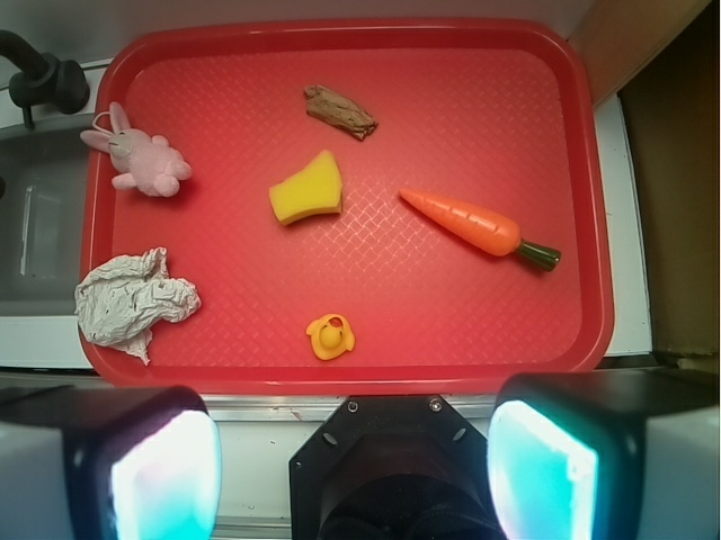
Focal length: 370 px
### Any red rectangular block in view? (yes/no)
No

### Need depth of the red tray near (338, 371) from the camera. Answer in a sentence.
The camera is separated from the red tray near (338, 371) by 31.0cm.

